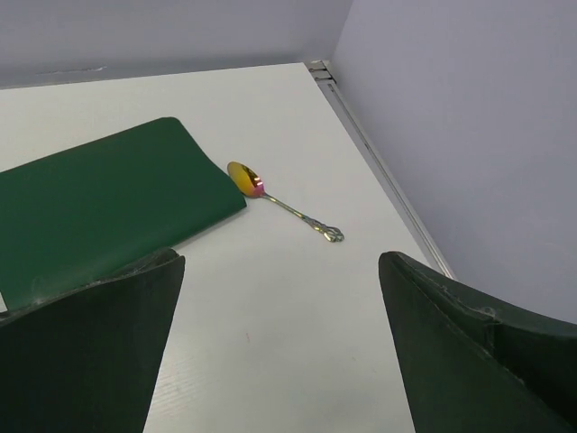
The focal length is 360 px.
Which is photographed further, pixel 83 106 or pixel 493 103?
pixel 83 106

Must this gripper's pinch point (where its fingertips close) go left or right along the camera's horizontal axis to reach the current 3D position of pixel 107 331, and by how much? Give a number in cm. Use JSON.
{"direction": "left", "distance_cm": 4.2}

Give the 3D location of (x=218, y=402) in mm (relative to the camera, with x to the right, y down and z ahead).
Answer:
(-74, 208, 387)

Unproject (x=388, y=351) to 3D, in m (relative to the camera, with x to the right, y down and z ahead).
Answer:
(0.133, 0.179, 0.459)

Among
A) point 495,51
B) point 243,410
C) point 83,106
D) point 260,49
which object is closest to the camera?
point 243,410

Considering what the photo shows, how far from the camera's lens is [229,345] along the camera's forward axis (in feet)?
1.380

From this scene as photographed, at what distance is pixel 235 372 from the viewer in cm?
40.7

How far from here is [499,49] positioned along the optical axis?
1.485 feet

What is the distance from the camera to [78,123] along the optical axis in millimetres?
541

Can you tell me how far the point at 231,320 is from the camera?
436 mm

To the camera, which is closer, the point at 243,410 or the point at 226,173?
the point at 243,410

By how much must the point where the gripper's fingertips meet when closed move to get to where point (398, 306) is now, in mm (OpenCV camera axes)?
(43, 14, -24)

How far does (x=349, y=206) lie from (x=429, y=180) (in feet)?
0.510

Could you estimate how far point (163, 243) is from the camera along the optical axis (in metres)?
0.462

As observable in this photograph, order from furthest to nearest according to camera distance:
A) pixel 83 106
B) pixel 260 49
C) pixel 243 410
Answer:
pixel 260 49 > pixel 83 106 > pixel 243 410

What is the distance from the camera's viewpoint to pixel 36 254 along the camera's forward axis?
411 mm

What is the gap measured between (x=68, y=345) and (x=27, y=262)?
0.418 m

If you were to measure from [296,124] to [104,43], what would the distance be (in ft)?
1.137

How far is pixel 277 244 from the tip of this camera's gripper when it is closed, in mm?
356

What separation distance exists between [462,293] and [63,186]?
1.710 feet

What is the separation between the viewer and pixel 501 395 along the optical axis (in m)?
0.067

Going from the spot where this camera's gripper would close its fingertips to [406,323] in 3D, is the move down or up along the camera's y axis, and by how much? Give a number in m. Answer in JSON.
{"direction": "down", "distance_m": 0.018}

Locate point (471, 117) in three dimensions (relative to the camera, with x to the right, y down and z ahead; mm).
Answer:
(269, -140, 511)

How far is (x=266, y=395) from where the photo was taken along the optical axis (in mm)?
401

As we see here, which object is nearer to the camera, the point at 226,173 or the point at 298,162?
the point at 226,173

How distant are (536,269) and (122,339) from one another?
53.7 centimetres

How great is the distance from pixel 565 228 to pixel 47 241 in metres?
0.632
